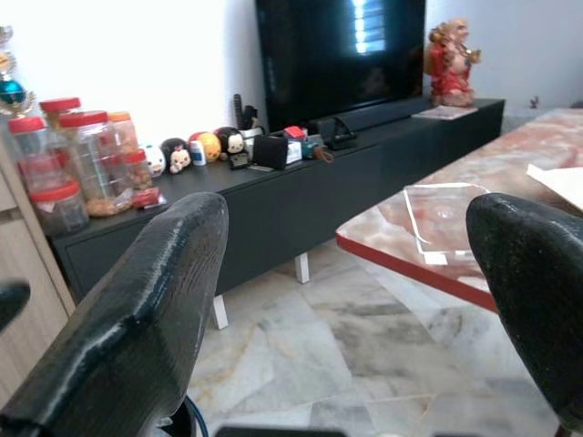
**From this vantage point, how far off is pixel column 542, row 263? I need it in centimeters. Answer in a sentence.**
Measured from the camera, pixel column 542, row 263 is 7.0 cm away.

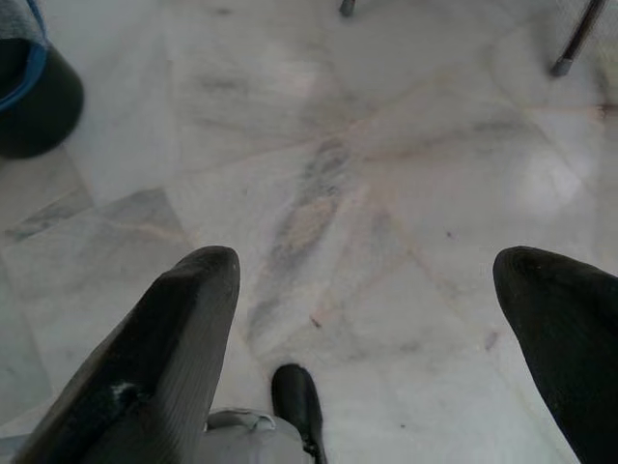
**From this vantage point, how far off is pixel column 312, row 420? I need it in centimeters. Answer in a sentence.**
Measured from the camera, pixel column 312, row 420 is 57.8 cm away.

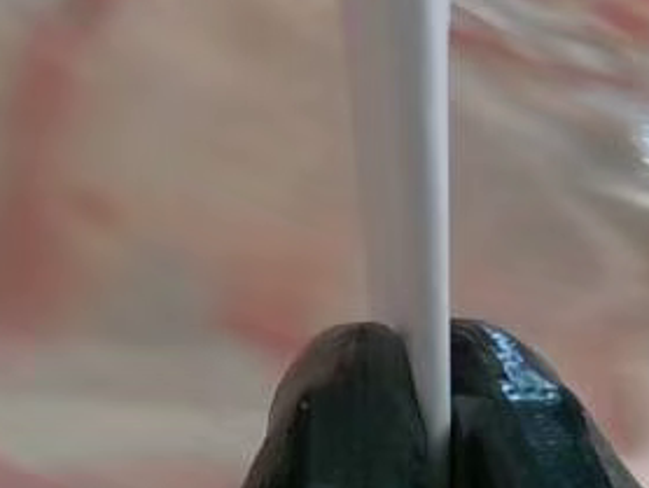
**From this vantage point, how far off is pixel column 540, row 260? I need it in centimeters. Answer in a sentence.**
Measured from the camera, pixel column 540, row 260 is 24.1 cm away.

